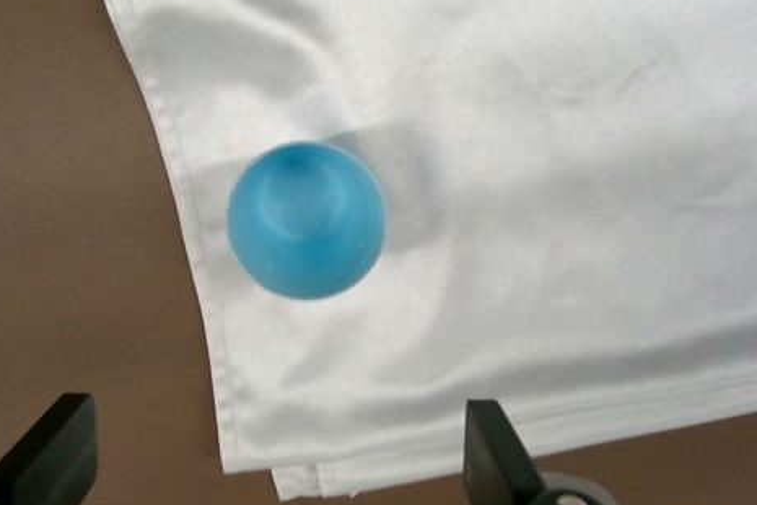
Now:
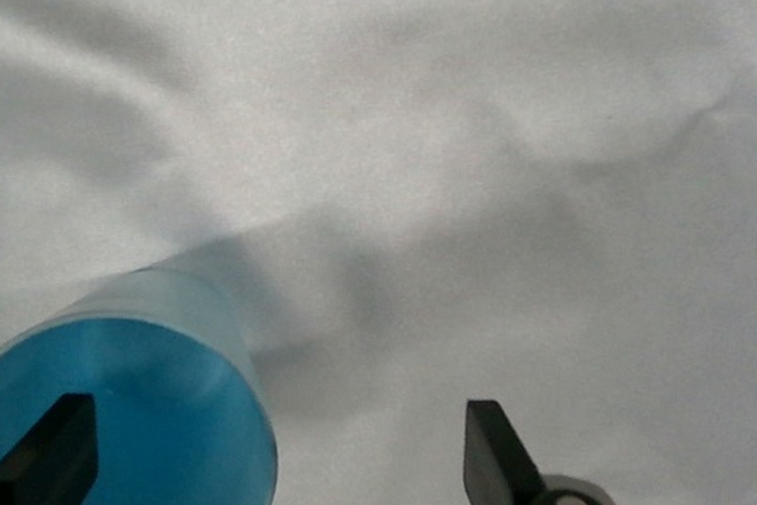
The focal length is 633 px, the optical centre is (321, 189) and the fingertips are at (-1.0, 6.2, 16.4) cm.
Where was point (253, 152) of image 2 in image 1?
[364, 82]
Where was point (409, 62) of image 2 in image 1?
[460, 32]
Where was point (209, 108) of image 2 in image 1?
[340, 55]
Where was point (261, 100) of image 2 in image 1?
[370, 51]
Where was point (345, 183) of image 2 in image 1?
[418, 103]
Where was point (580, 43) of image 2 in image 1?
[564, 24]
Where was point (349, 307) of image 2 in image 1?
[415, 178]
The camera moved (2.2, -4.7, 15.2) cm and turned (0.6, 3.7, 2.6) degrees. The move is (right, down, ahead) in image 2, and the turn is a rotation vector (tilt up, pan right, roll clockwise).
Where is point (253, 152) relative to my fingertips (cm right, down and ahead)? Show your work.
Same point in image 1: (364, 82)
Lens distortion: small
Corrected for the turn = (364, 82) rotated by (-0.6, -3.7, -2.6) degrees = (318, 88)
Disparity in x = 318 - 253 = 65 px
Pixels from centre = 318 - 321 = -3 px
Depth = (focal length * move right - pixels from centre * move ahead) / disparity = (633 * 2.2 - (-3) * 15.2) / 65 = (1392.6 - (-45.6)) / 65 = 1438.2 / 65 = 22.1 cm
Right of the camera = (x - centre x) * depth / focal length = (253 - 321) * 22.1 / 633 = -2.4 cm
Down from the camera = (y - centre y) * depth / focal length = (152 - 189) * 22.1 / 633 = -1.3 cm
Offset = (right, down, depth) - fingertips = (-2.4, -1.3, 22.1) - (-1.0, 6.2, 16.4) = (-1.4, -7.5, 5.7) cm
Between the fingers? no
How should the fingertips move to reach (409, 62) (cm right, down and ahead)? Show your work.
Same point in image 1: (460, 32)
Lens distortion: small, but the shift is too small to rely on once the turn is undone
Estimated depth: about 21.5 cm
Right of the camera = (x - centre x) * depth / focal length = (409 - 321) * 21.5 / 633 = 3.0 cm
Down from the camera = (y - centre y) * depth / focal length = (62 - 189) * 21.5 / 633 = -4.3 cm
Offset = (right, down, depth) - fingertips = (3.0, -4.3, 21.5) - (-1.0, 6.2, 16.4) = (4.0, -10.5, 5.1) cm
Between the fingers? no
